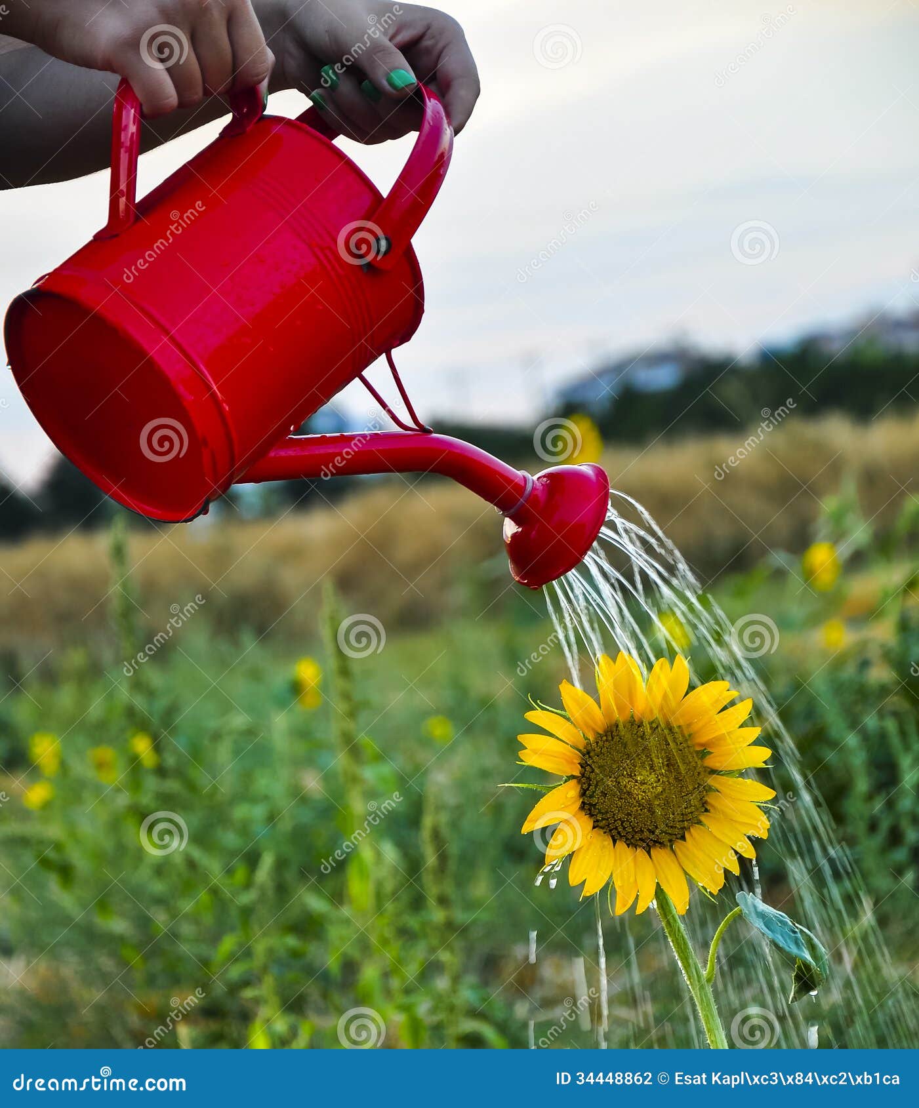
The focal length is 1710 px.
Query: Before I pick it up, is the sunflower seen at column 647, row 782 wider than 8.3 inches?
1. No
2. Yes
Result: 1. No
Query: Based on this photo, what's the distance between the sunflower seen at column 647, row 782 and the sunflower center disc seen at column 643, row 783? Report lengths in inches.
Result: 0.1 inches
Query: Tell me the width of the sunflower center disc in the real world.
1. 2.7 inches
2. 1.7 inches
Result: 1. 2.7 inches
